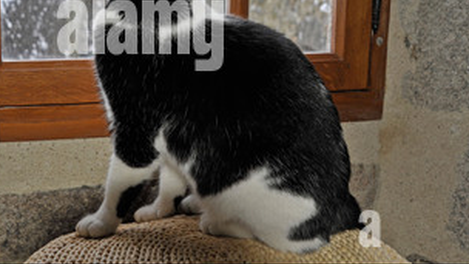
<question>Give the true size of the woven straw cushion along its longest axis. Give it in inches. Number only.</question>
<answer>15</answer>
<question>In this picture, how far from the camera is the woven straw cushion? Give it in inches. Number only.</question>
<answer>25</answer>
